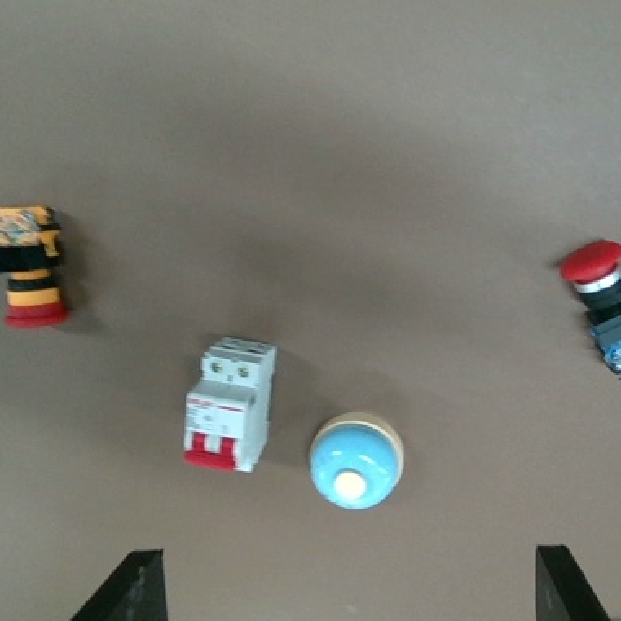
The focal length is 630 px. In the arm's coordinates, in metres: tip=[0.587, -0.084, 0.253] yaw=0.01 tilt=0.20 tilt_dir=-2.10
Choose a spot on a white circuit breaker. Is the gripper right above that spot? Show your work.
White circuit breaker: pixel (230, 400)
Spot straight below the gripper: (411, 309)
Gap right in the picture ~ -0.102 m
Gap up in the picture ~ -0.041 m
Picture right, in the arm's axes = (cos(yaw), sin(yaw)) = (cos(0.01), sin(0.01)) = (1.000, 0.010)
Picture up, in the arm's axes = (-sin(yaw), cos(yaw)) = (-0.010, 1.000)
Move = gap right * picture right + gap up * picture up = -0.102 * (1.000, 0.010) + (-0.041) * (-0.010, 1.000) = (-0.102, -0.042) m
Target = tip + move = (0.587, -0.084) + (-0.102, -0.042) = (0.485, -0.126) m
Distance to move = sqrt((-0.102)**2 + (-0.042)**2) = 0.110 m
Lined up (within 0.02 m)? 0.110 >= 0.02, so no
